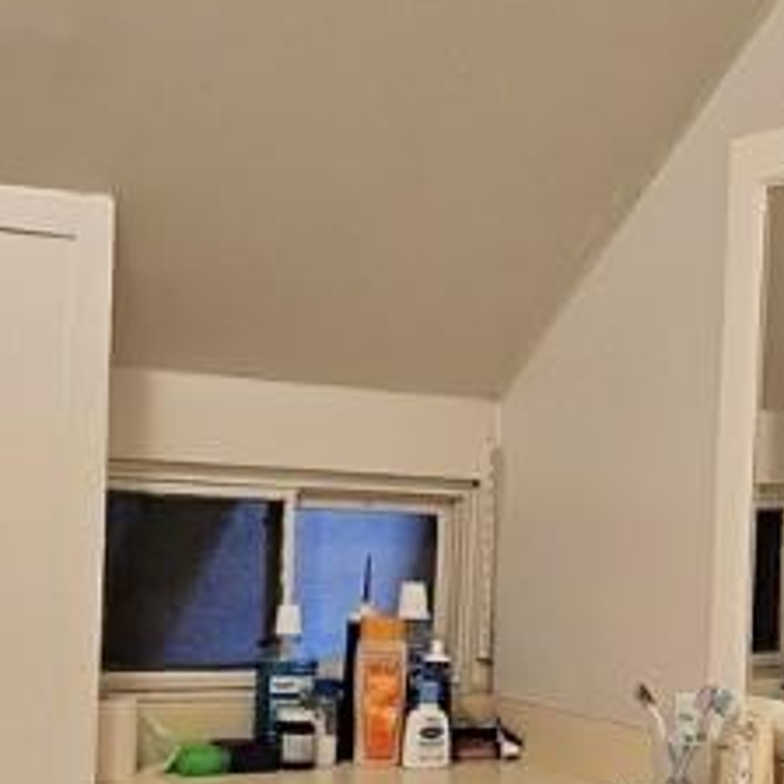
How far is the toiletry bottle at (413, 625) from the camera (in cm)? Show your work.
Opposite edges: (406, 580), (410, 683)
Physical size: about 14.8 cm
Size in the image = sqrt((410 - 406)^2 + (683 - 580)^2) = 103 px
Focal length: about 1810 px
Distance from the camera = focal length * physical size / size in the image = 1810 * 14.8 / 103 = 260.1 cm
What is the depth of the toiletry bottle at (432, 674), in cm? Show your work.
Opposite edges: (432, 638), (449, 720)
Physical size: about 12.0 cm
Size in the image = sqrt((449 - 432)^2 + (720 - 638)^2) = 84 px
Distance from the camera = focal length * physical size / size in the image = 1810 * 12.0 / 84 = 258.6 cm
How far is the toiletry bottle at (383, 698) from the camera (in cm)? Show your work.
Opposite edges: (380, 613), (380, 766)
Physical size: about 21.7 cm
Size in the image = 766 - 613 = 153 px
Distance from the camera = focal length * physical size / size in the image = 1810 * 21.7 / 153 = 256.7 cm
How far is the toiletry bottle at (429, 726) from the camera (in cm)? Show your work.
Opposite edges: (426, 669), (426, 770)
Physical size: about 14.0 cm
Size in the image = 770 - 669 = 101 px
Distance from the camera = focal length * physical size / size in the image = 1810 * 14.0 / 101 = 250.9 cm
